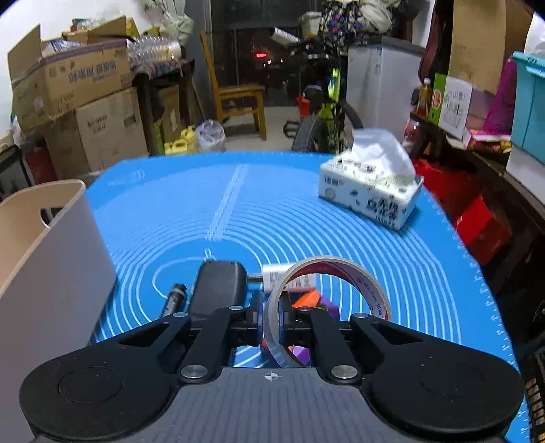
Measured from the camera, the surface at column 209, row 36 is 161.9 centimetres away.
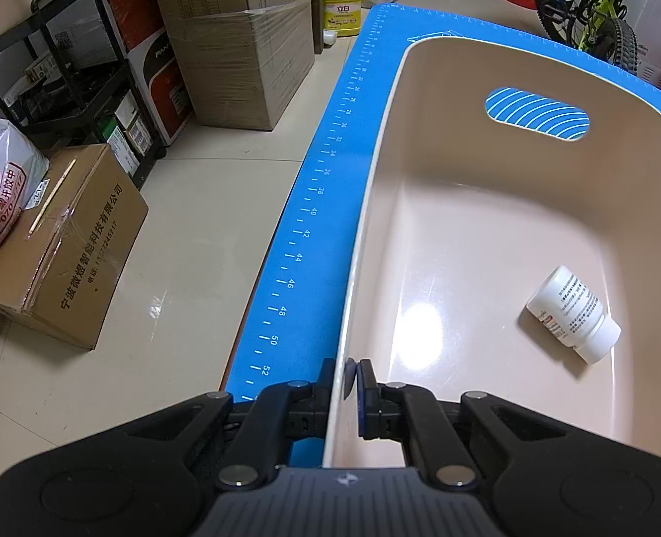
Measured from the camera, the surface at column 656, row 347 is 17.2 centimetres away.
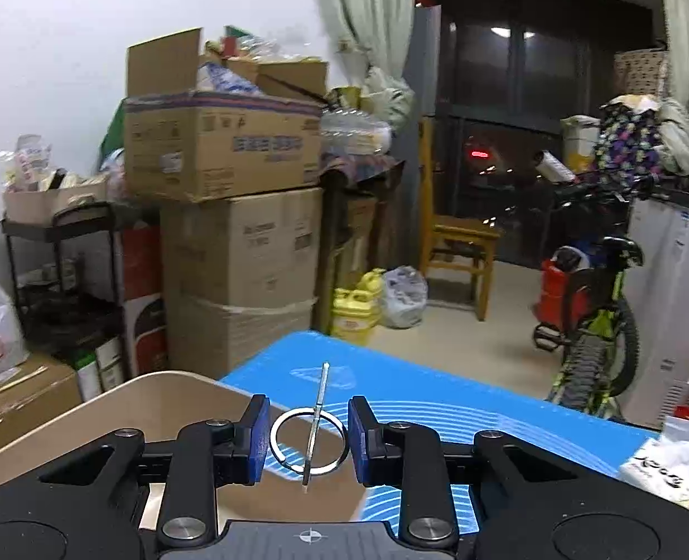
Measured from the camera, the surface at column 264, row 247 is 101.9 centimetres away.
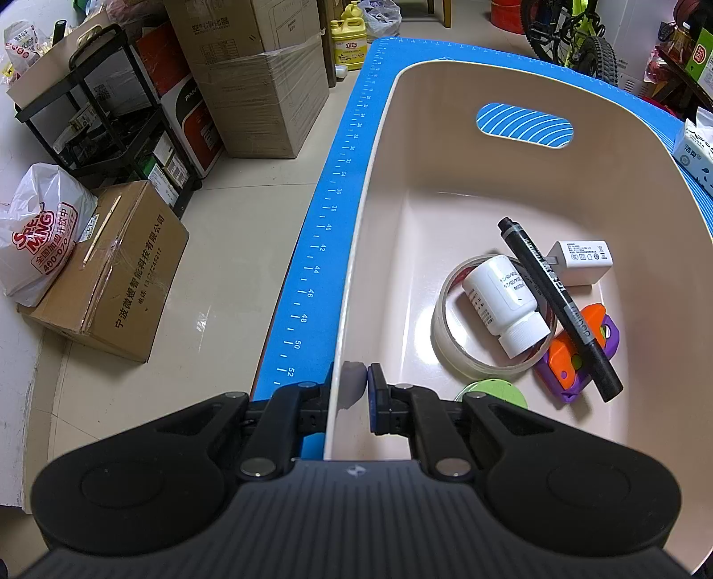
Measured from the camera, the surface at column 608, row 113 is 16.7 centimetres away.
